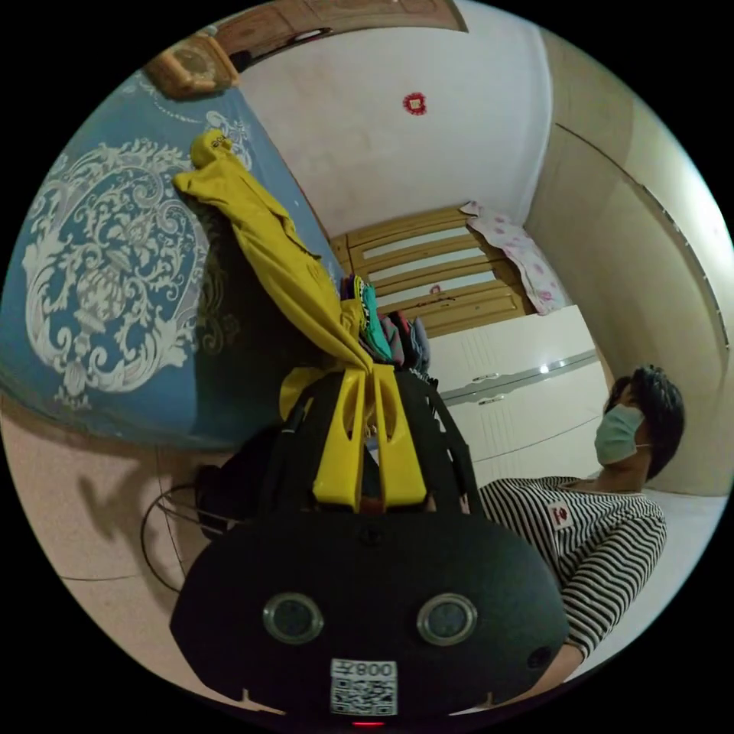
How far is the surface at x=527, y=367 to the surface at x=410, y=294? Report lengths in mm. About 1700 millimeters apart.
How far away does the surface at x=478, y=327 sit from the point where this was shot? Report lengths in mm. Roughly 2312 millimeters from the viewpoint.
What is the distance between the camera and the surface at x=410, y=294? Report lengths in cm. The surface at x=410, y=294 sits about 270.8 centimeters away.
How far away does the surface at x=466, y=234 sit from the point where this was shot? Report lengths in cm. It's 272.3 centimeters away.
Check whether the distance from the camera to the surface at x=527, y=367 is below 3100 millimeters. yes
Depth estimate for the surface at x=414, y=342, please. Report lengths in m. 1.938 meters from the camera.
